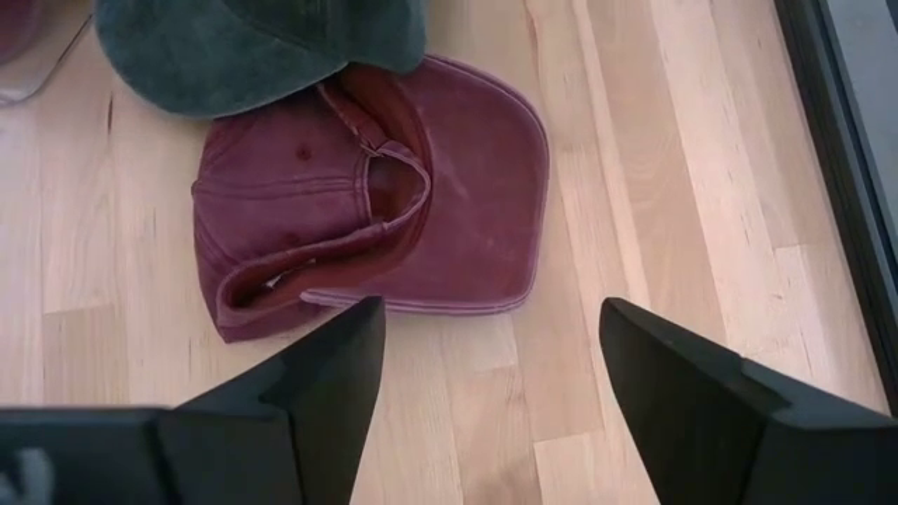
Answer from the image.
- How far away is the maroon cap at [373, 197] from the hand's fingertips?
- 0.19 m
